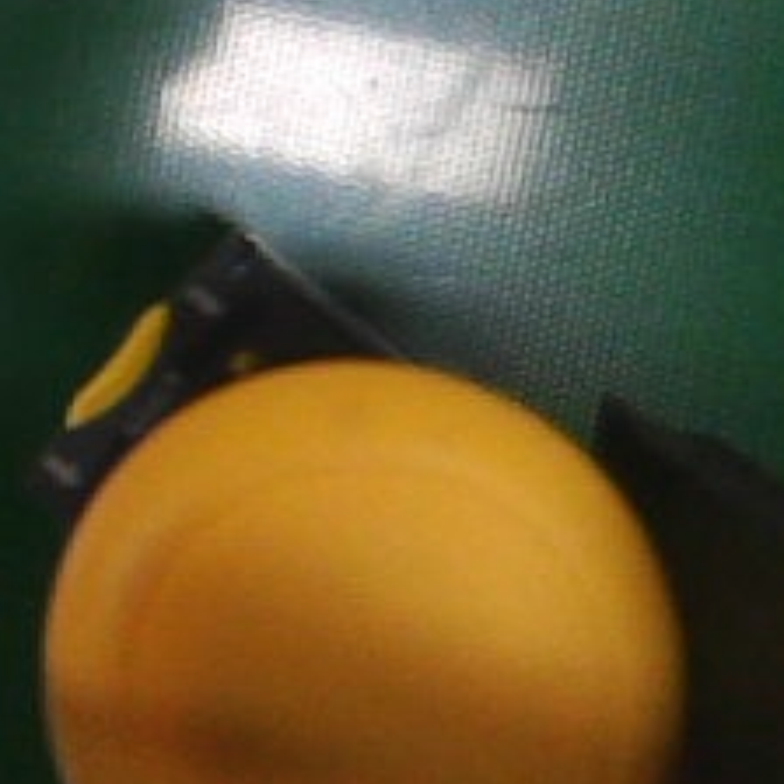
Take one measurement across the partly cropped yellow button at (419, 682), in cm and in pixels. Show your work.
Real size ≈ 4.1 cm
Edge pixels: (47, 682), (680, 682)
Size in pixels = 680 - 47 = 633 px
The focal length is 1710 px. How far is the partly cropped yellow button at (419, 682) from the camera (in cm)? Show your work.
Depth = focal length · real size / size in pixels = 1710 · 4.1 / 633 = 11.1 cm
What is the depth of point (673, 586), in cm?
11.5
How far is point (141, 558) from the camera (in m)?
0.111
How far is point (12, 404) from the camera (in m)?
0.175
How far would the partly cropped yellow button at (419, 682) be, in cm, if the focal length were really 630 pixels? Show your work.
Depth = focal length · real size / size in pixels = 630 · 4.1 / 633 = 4.1 cm
